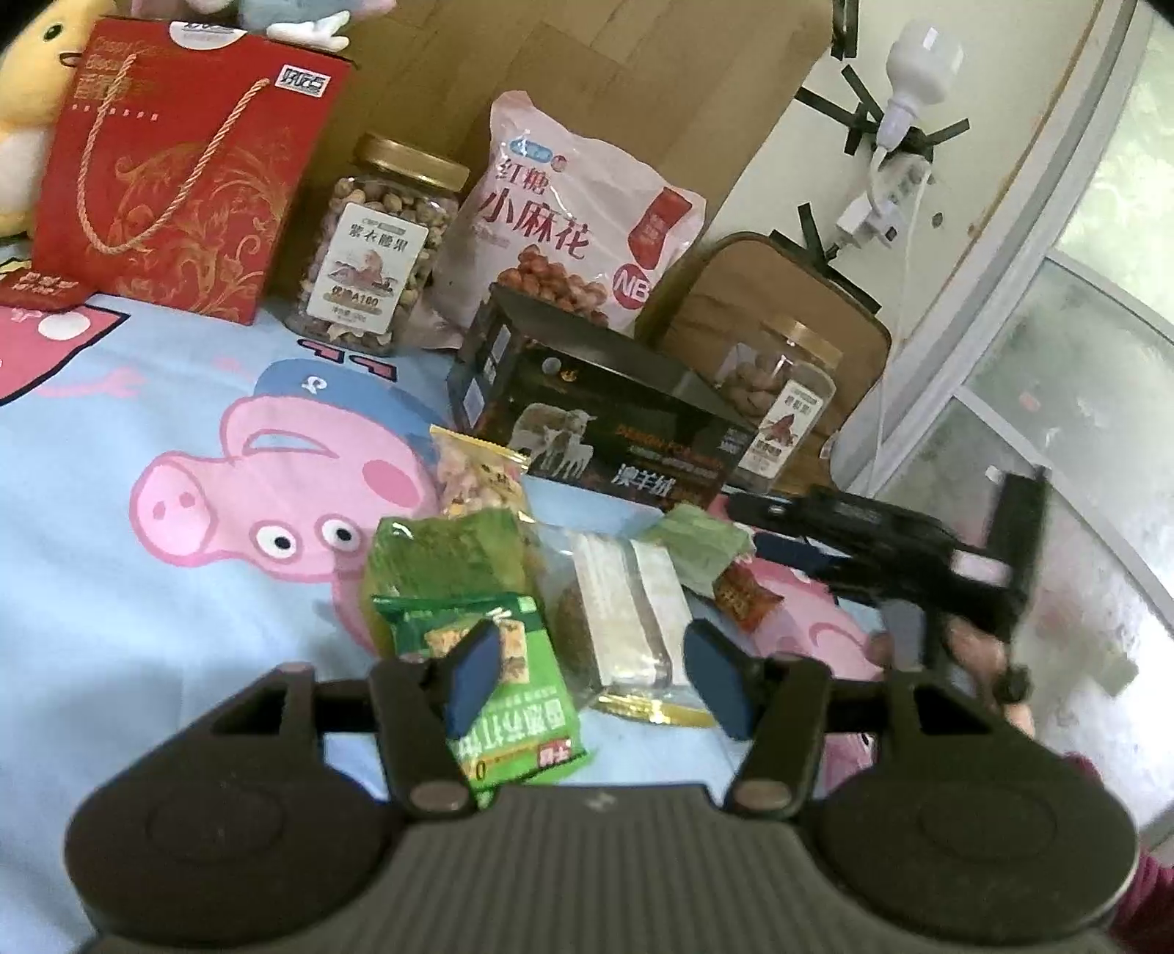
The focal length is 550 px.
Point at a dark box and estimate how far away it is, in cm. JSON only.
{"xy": [593, 422], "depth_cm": 33.9}
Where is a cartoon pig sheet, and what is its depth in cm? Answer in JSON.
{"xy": [145, 587], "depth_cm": 14.3}
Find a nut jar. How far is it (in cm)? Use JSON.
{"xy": [377, 241], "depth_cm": 31.9}
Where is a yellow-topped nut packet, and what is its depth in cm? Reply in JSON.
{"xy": [480, 476], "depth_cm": 27.5}
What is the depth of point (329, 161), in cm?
35.2
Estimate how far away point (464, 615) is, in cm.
19.0
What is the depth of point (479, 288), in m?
0.41
